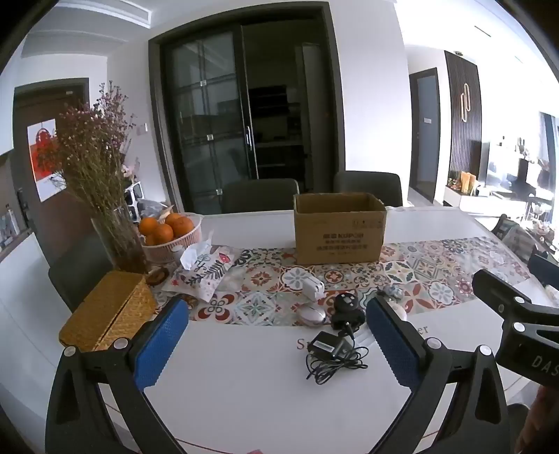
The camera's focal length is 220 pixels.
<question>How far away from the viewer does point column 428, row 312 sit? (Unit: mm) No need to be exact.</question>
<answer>375 mm</answer>
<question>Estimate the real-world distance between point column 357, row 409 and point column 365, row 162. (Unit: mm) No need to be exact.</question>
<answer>1700 mm</answer>
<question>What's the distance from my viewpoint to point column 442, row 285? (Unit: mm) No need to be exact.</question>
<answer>429 mm</answer>
